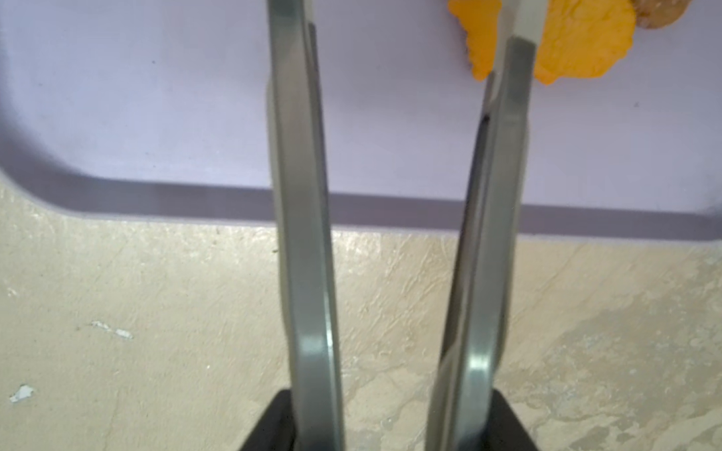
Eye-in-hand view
Do you think the spot at (651, 385) or the spot at (630, 25) is closer to the camera?
[1] the spot at (651, 385)
[2] the spot at (630, 25)
Answer: 2
What depth would a depth sensor at the camera report for the spot at (440, 101)?
[1] 9.5cm
[2] 16.7cm
Answer: 2
What's the spatial distance between the spot at (186, 444) and the spot at (558, 237)?
[1] 19.3cm
[2] 10.2cm
Answer: 1
In three-dimensional space, how far apart are the spot at (440, 101) and the spot at (188, 14)?
[1] 14.2cm
[2] 9.4cm
Answer: 2
the camera and the spot at (496, 343) more than 19cm apart?
[1] Yes
[2] No
Answer: 2
